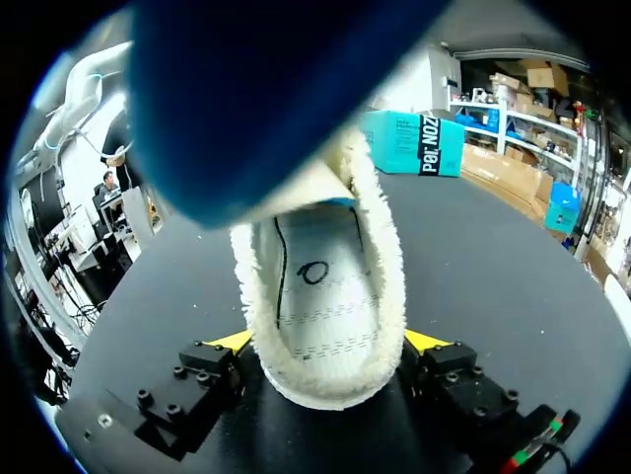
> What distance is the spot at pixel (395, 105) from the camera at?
Around 2.418 m.
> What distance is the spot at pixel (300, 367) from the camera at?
Around 0.067 m.
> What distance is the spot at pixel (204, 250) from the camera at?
Around 0.205 m.
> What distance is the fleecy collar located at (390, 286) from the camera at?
Around 0.081 m.
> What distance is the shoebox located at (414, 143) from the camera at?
Around 0.382 m.
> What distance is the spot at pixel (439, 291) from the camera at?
Around 0.144 m.
